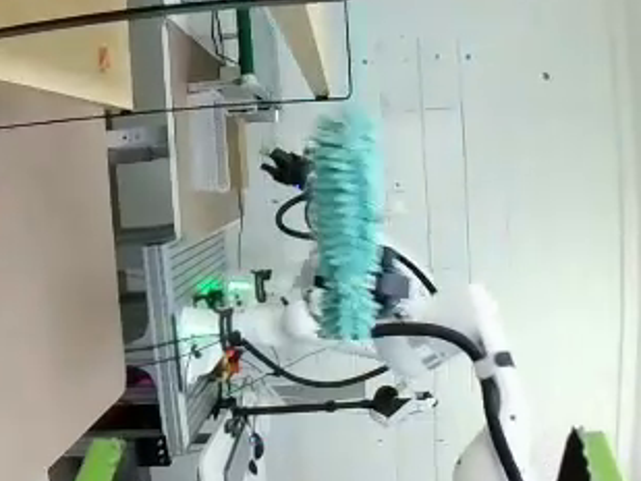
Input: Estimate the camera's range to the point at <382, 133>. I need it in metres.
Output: 3.75 m.
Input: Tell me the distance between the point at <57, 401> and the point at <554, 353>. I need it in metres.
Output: Approximately 3.37 m.
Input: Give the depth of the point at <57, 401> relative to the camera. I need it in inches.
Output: The camera is 33 in from the point at <57, 401>.
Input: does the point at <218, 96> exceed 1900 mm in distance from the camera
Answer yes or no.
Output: yes
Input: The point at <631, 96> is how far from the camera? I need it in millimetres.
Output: The point at <631, 96> sits about 3555 mm away.
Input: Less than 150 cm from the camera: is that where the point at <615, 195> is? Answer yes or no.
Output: no
